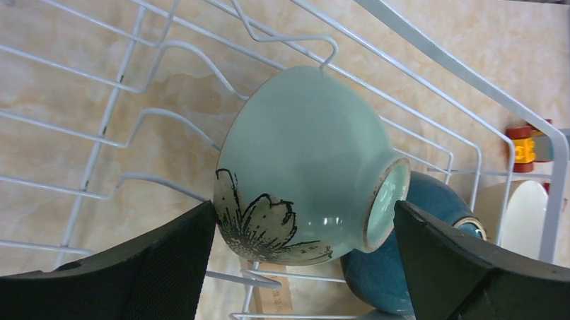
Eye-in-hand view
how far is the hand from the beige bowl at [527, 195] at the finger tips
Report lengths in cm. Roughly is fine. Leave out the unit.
33
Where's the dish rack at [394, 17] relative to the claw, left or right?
right
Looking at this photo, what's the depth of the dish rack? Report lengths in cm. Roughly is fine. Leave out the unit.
13
